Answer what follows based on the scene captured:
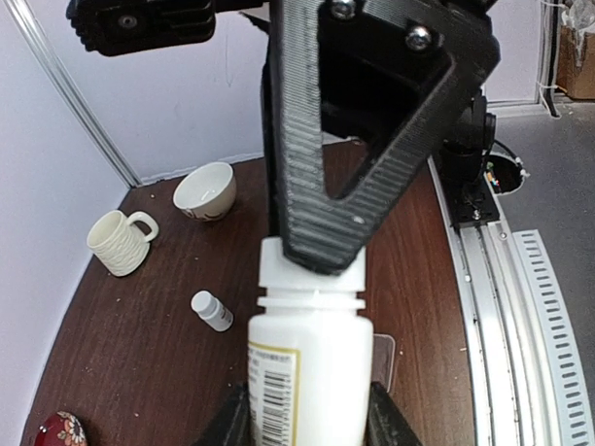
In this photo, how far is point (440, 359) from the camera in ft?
0.995

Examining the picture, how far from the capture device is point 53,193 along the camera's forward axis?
0.586 meters

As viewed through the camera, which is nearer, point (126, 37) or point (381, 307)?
point (126, 37)

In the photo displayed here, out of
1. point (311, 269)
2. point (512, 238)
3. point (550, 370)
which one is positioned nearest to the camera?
point (311, 269)

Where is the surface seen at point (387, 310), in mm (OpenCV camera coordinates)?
(105, 102, 363)

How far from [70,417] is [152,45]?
0.531m

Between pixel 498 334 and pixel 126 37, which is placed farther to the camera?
pixel 498 334

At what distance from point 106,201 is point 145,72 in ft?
1.112

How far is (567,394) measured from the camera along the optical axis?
0.221m

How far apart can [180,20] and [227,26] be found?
0.524 meters

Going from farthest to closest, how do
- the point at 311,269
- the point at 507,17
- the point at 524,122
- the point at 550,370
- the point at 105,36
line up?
1. the point at 524,122
2. the point at 507,17
3. the point at 550,370
4. the point at 105,36
5. the point at 311,269

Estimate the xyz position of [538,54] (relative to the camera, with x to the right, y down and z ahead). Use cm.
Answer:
(46.2, -32.9, 45.8)

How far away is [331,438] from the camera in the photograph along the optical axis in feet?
0.209

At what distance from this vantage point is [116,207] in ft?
2.513

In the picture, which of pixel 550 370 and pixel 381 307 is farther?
pixel 381 307

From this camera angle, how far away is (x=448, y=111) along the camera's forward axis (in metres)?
0.072

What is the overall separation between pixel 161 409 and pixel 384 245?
370 mm

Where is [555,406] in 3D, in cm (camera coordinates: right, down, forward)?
(25.6, 18.2, 21.9)

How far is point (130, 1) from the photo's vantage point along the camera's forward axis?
8.3cm

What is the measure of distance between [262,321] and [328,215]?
1.14 inches

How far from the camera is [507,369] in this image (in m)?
0.266

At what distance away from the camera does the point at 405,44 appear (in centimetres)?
7.4

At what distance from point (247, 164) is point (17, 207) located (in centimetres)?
49.8
